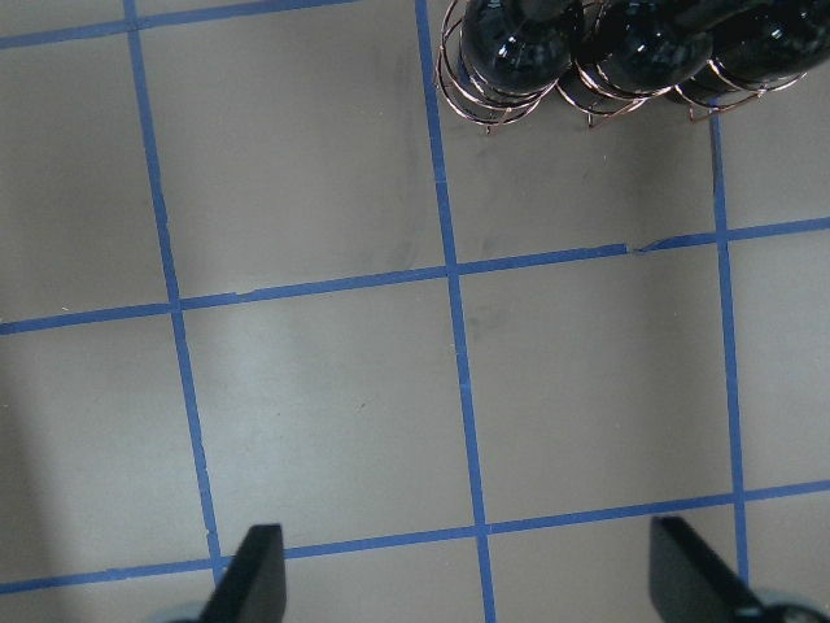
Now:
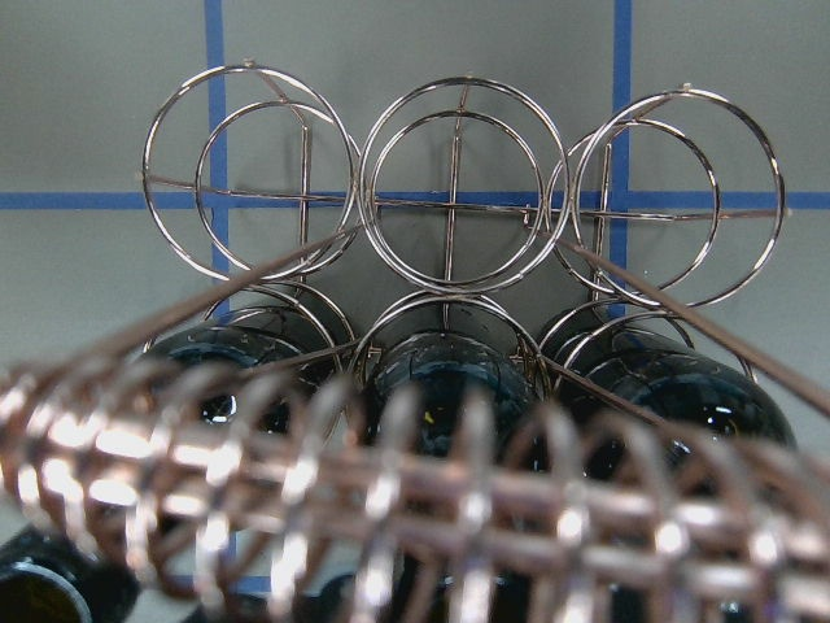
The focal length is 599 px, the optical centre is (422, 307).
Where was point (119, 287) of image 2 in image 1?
[352, 61]
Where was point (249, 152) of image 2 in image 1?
out of view
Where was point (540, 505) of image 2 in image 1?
moved
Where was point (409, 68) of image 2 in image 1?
out of view
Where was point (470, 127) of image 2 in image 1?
out of view
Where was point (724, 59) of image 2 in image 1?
out of view
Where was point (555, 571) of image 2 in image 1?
on the gripper
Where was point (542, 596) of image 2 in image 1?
on the gripper
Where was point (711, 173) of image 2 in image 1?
out of view
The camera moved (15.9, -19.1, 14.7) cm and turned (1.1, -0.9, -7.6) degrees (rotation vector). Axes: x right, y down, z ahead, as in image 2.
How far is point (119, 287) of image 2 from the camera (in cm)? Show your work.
Match in image 1: (352, 61)
Lens distortion: small
Corrected for the turn = (352, 61) rotated by (-1.1, 0.9, 7.6) degrees = (394, 68)
Disparity in x = 394 - 119 = 275 px
Pixels from centre = 394 - 422 = -28 px
Depth = (focal length * move right - pixels from centre * move ahead) / disparity = (599 * 15.9 - (-28) * 14.7) / 275 = (9524.1 - (-411.6)) / 275 = 9935.7 / 275 = 36.1 cm
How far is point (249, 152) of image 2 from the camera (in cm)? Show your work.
Match in image 1: out of view, so can't triangulate
Depth by eye ~ 35.4 cm
